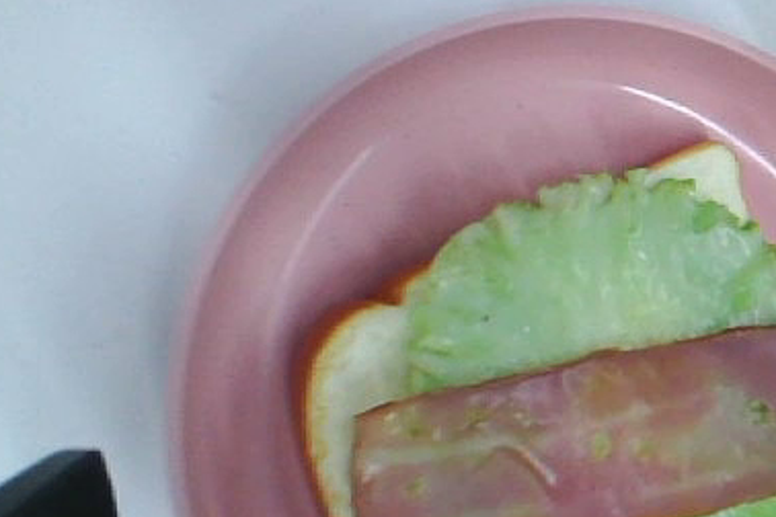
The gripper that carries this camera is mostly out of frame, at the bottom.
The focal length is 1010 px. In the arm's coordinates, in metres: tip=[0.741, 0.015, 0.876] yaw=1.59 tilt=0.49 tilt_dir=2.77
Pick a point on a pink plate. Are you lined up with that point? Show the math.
Pink plate: at (491, 109)
Spot straight below the gripper: (414, 430)
Error right in the image ~ 0.023 m
Error up in the image ~ 0.082 m
Image right, in the arm's axes = (cos(yaw), sin(yaw)) = (cos(1.59), sin(1.59)) = (-0.019, 1.000)
Image up, in the arm's axes = (-sin(yaw), cos(yaw)) = (-1.000, -0.019)
Move = error right * image right + error up * image up = 0.023 * (-0.019, 1.000) + 0.082 * (-1.000, -0.019) = (-0.082, 0.021) m
New position = tip + move = (0.741, 0.015) + (-0.082, 0.021) = (0.659, 0.036) m
Distance to move = sqrt((-0.082)**2 + 0.021**2) = 0.085 m
Lined up (within 0.02 m)? 0.085 >= 0.02, so no
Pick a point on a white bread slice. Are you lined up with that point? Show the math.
White bread slice: at (358, 364)
Spot straight below the gripper: (414, 430)
Error right in the image ~ -0.013 m
Error up in the image ~ 0.014 m
Image right, in the arm's axes = (cos(yaw), sin(yaw)) = (cos(1.59), sin(1.59)) = (-0.019, 1.000)
Image up, in the arm's axes = (-sin(yaw), cos(yaw)) = (-1.000, -0.019)
Move = error right * image right + error up * image up = -0.013 * (-0.019, 1.000) + 0.014 * (-1.000, -0.019) = (-0.014, -0.013) m
New position = tip + move = (0.741, 0.015) + (-0.014, -0.013) = (0.727, 0.002) m
Distance to move = sqrt((-0.014)**2 + (-0.013)**2) = 0.019 m
Lined up (within 0.02 m)? 0.019 < 0.02, so yes
